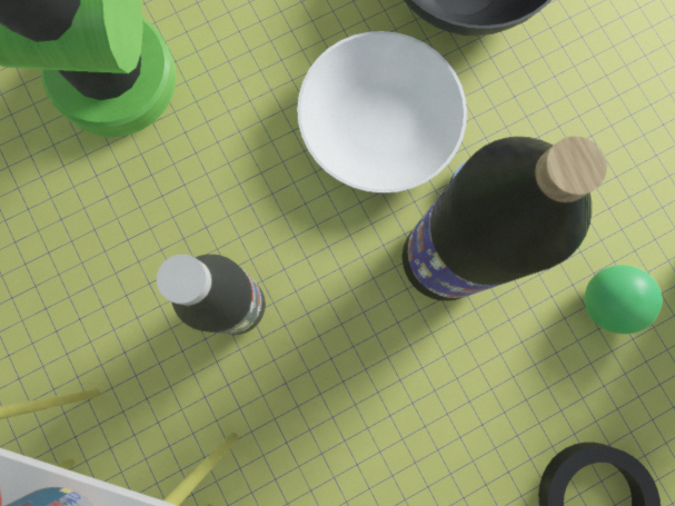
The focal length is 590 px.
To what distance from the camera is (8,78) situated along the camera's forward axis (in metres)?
0.615

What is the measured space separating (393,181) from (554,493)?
33.1 centimetres

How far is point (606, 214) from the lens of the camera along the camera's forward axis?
61.1 cm

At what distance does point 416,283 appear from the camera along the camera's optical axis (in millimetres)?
570

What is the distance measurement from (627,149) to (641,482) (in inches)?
13.09

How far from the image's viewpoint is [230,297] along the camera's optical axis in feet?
1.388

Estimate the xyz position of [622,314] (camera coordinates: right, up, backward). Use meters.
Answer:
(0.259, -0.056, -0.535)

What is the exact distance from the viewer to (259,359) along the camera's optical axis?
577 mm

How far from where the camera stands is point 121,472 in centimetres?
55.7

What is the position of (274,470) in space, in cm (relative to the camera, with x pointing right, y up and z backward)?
(-6.1, -21.0, -56.1)

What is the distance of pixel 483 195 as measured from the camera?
1.131ft

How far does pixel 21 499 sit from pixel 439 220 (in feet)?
0.959

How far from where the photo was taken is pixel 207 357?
576 mm

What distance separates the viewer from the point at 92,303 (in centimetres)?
58.1

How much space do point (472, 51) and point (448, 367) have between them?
1.106 ft

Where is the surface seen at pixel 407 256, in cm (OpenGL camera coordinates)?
(6.7, -0.3, -56.1)
